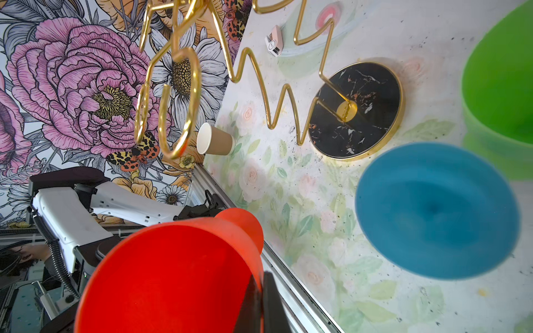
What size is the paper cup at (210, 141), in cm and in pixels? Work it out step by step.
Actual span ≈ 11.0 cm
Edge pixels: (197, 135), (231, 152)
Span in the image = √((231 - 197)² + (152 - 135)²) = 38 px
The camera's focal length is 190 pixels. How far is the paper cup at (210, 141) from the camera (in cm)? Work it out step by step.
Distance = focal length × actual span / span in the image = 190 × 11.0 / 38 = 55.0 cm
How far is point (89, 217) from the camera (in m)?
0.342
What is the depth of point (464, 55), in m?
0.236
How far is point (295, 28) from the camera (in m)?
0.454
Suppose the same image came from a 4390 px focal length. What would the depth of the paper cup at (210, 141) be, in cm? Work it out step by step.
Distance = focal length × actual span / span in the image = 4390 × 11.0 / 38 = 1270.8 cm
